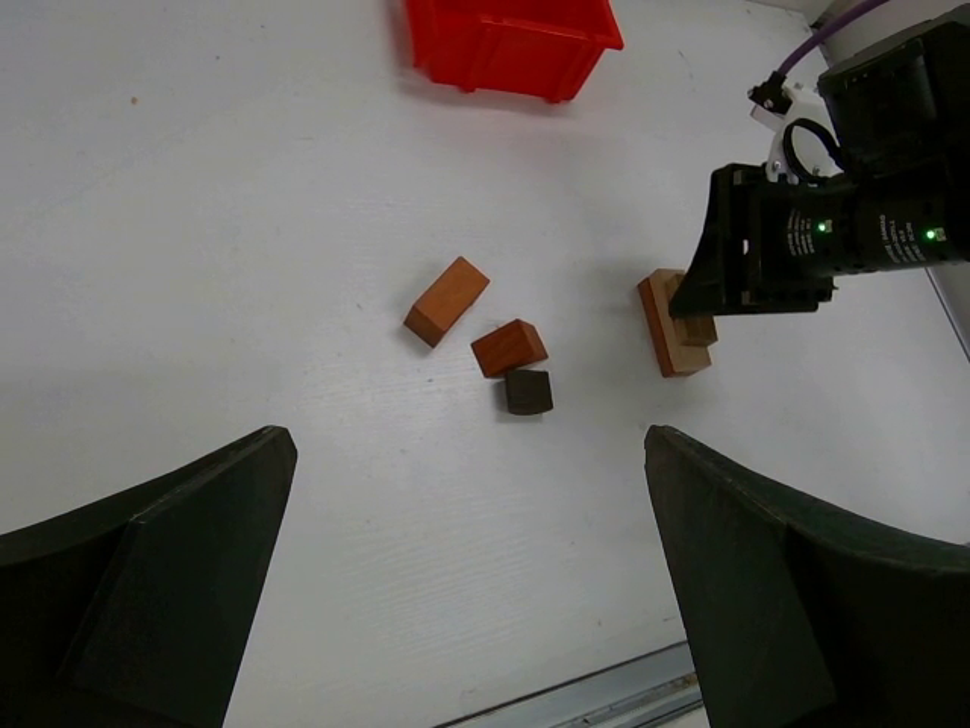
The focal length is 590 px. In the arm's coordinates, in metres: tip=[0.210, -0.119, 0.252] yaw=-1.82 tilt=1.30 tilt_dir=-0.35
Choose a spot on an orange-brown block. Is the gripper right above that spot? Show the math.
Orange-brown block: at (459, 287)
Spot straight below the gripper: (346, 545)
Gap right in the image ≈ 0.061 m
Gap up in the image ≈ 0.178 m
Image right, in the arm's axes = (cos(yaw), sin(yaw)) = (cos(-1.82), sin(-1.82)) = (-0.247, -0.969)
Image up, in the arm's axes = (-sin(yaw), cos(yaw)) = (0.969, -0.247)
Move = gap right × image right + gap up × image up = 0.061 × (-0.247, -0.969) + 0.178 × (0.969, -0.247) = (0.157, -0.103) m
Goal = tip + move = (0.210, -0.119) + (0.157, -0.103) = (0.367, -0.222) m
Distance to move = √(0.157² + (-0.103)²) = 0.188 m
Lined up (within 0.02 m)? 0.188 ≥ 0.02, so no
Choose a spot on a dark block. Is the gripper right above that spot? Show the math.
Dark block: at (526, 387)
Spot straight below the gripper: (346, 545)
Gap right in the image ≈ 0.117 m
Gap up in the image ≈ 0.113 m
Image right, in the arm's axes = (cos(yaw), sin(yaw)) = (cos(-1.82), sin(-1.82)) = (-0.247, -0.969)
Image up, in the arm's axes = (-sin(yaw), cos(yaw)) = (0.969, -0.247)
Move = gap right × image right + gap up × image up = 0.117 × (-0.247, -0.969) + 0.113 × (0.969, -0.247) = (0.081, -0.141) m
Goal = tip + move = (0.210, -0.119) + (0.081, -0.141) = (0.291, -0.260) m
Distance to move = √(0.081² + (-0.141)²) = 0.163 m
Lined up (within 0.02 m)? 0.163 ≥ 0.02, so no
